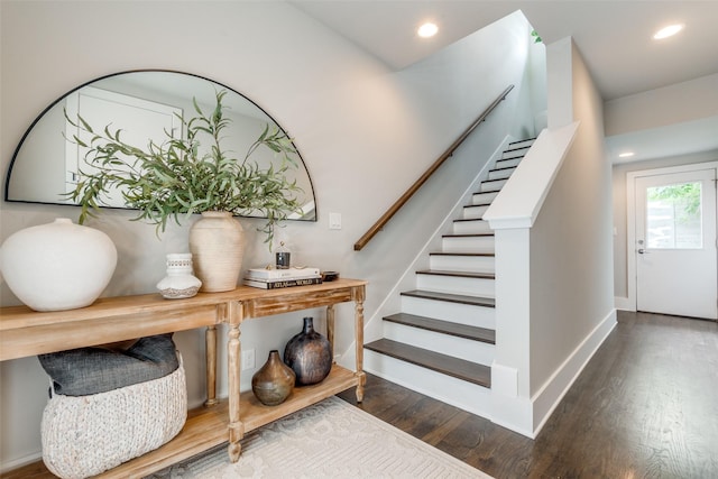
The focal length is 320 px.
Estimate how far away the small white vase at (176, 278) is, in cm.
126.9
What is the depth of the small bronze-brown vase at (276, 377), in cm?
157.1
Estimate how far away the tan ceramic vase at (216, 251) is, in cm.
141.5
